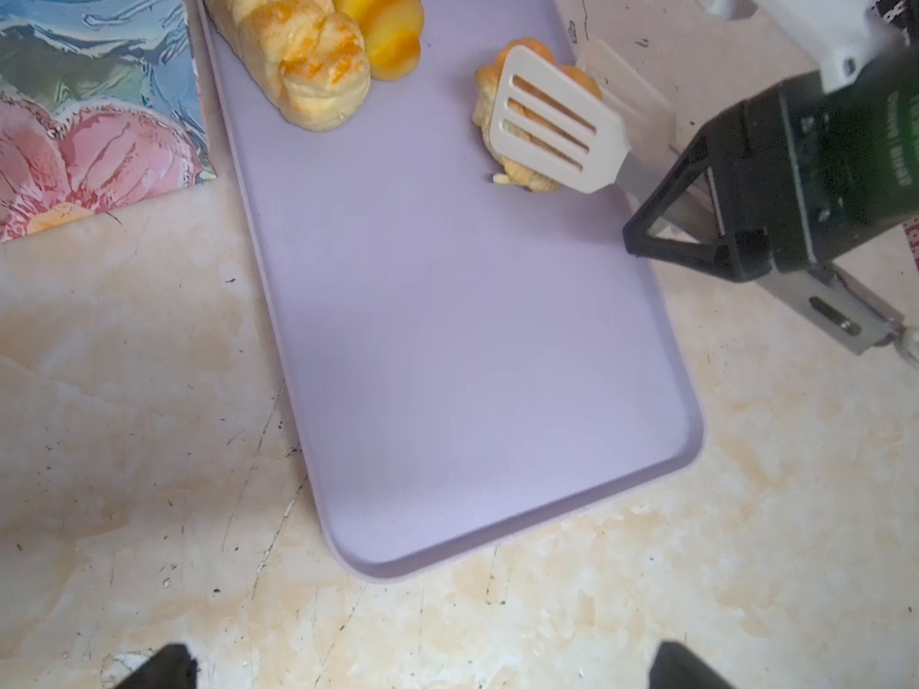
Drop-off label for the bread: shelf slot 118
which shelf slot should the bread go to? The bread should go to shelf slot 118.
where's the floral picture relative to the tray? The floral picture is next to the tray, on its left side.
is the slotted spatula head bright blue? No, it's off-white.
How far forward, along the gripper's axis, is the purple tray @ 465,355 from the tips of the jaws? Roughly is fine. Looks like 0.21 meters.
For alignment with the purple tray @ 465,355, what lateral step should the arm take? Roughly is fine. My estimate is 0.03 meters to the right.
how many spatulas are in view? There is one spatula.
